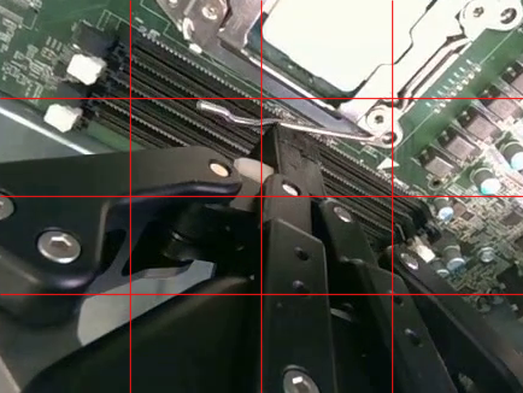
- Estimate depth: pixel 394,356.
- 3.2 inches
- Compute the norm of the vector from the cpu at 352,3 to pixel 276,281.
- 3.9 inches
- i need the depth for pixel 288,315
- 3.1 inches
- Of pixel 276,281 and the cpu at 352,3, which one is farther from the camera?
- the cpu at 352,3
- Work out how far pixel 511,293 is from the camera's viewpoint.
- 8.9 inches
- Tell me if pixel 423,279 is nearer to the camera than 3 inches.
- no
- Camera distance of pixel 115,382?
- 2.4 inches
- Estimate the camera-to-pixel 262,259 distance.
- 3.6 inches
